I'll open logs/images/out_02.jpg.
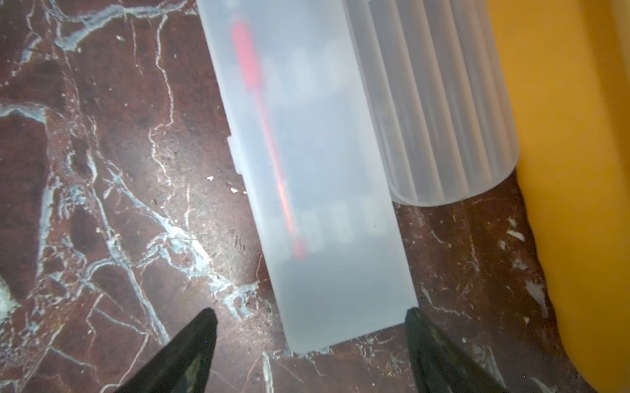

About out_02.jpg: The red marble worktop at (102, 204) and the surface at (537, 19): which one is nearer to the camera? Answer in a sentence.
Pretty sure it's the surface at (537, 19).

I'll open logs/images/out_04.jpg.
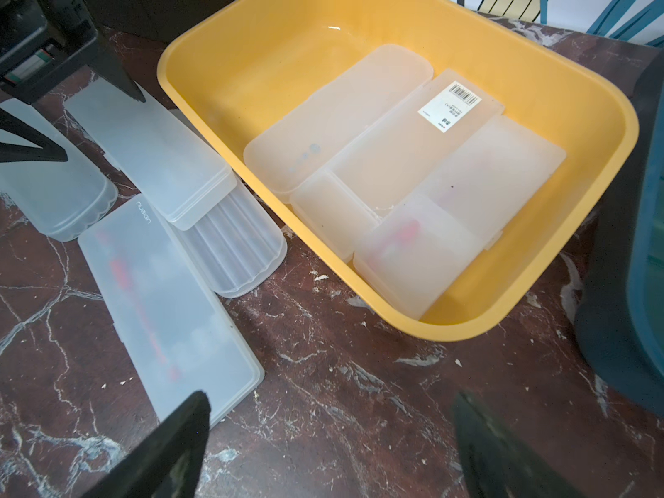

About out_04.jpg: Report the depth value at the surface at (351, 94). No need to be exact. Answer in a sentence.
I'd say 11 inches.

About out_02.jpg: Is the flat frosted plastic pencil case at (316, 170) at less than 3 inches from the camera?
No

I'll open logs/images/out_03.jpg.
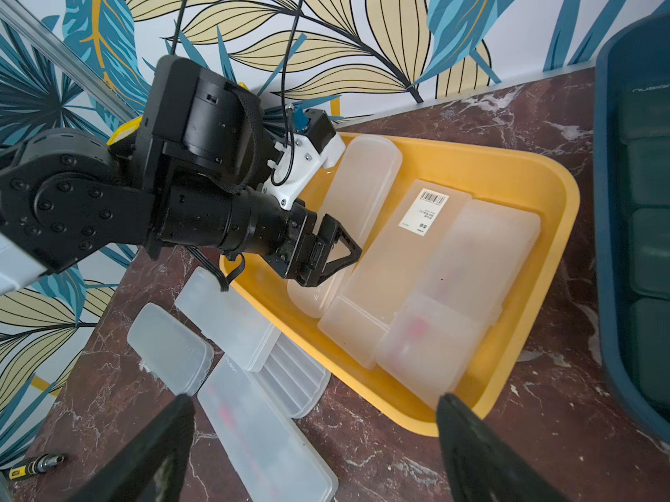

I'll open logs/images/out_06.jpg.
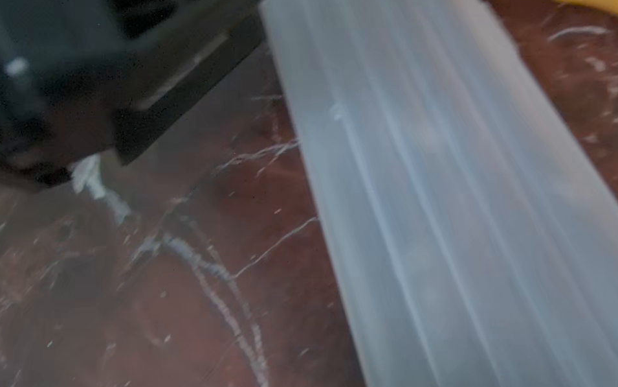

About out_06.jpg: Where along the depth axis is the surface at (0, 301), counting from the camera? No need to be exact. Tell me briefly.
11 inches.

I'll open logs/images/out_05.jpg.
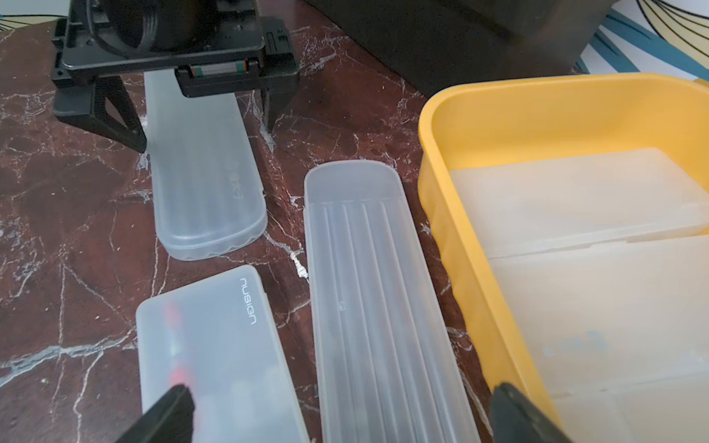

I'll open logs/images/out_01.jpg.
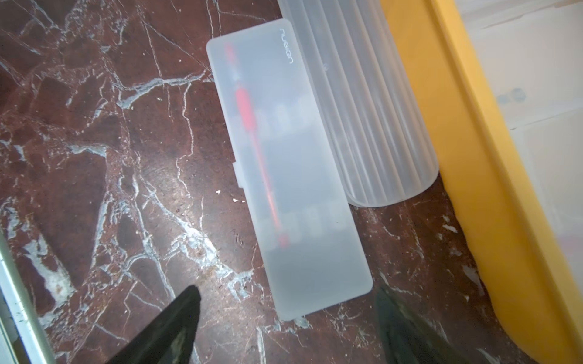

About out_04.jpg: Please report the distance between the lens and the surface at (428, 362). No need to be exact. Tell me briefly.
Roughly 9 inches from the viewpoint.

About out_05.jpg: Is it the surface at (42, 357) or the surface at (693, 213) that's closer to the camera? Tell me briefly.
The surface at (42, 357), it seems.

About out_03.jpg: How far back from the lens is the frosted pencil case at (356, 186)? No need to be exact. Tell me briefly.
Estimated at 13 inches.

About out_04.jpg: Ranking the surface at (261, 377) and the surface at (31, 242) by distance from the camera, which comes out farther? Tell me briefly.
The surface at (31, 242), by depth.

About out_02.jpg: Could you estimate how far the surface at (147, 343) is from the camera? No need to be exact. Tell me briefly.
5 inches from the camera.

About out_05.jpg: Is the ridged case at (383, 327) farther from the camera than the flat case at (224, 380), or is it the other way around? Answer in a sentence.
The ridged case, it's more distant.

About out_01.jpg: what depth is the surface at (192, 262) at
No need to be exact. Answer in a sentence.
Its depth is about 6 inches.

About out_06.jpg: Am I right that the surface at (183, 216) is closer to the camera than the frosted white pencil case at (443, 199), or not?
No

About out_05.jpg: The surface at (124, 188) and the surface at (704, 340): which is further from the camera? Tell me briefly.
Looks like the surface at (124, 188).

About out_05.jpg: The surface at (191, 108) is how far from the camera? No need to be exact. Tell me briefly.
Close to 12 inches.

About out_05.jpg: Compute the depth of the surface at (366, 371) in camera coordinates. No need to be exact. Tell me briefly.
Estimated at 8 inches.

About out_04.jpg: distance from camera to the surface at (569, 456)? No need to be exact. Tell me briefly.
Around 8 inches.

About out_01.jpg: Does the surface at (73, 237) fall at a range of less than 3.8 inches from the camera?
No

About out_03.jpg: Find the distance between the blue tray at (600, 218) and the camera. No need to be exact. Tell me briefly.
9 inches from the camera.

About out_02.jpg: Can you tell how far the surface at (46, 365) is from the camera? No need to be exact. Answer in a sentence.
Its depth is about 5 inches.

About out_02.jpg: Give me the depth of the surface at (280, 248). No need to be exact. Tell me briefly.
Somewhere near 4 inches.

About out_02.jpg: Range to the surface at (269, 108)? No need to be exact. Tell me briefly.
Close to 4 inches.

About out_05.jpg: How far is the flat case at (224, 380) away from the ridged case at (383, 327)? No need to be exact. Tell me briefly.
roughly 4 inches

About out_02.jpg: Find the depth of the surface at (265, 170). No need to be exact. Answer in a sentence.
The depth is 4 inches.

